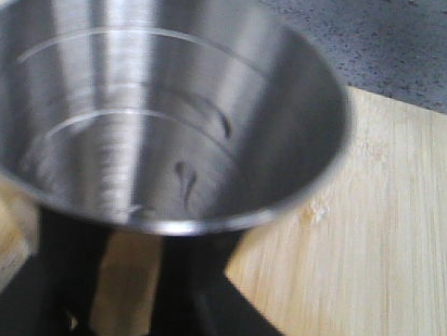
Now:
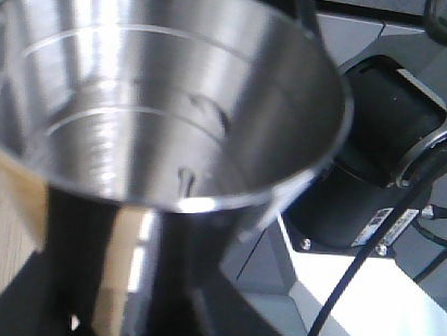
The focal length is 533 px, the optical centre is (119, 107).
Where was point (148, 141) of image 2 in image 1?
moved
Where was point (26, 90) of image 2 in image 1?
moved
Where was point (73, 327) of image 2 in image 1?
moved
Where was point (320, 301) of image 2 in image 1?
out of view
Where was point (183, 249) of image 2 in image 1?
on the gripper
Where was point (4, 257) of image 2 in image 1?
[433, 254]
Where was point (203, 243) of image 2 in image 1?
on the gripper
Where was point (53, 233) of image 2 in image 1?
on the gripper
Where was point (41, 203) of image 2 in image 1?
on the gripper
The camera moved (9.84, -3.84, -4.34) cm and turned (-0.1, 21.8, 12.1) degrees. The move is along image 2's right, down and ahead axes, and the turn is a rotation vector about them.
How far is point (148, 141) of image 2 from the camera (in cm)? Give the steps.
Same point in image 1: it moved, so can't triangulate
Depth ≈ 11.2 cm
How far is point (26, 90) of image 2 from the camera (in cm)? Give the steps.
Same point in image 1: it moved, so can't triangulate
Depth ≈ 9.4 cm
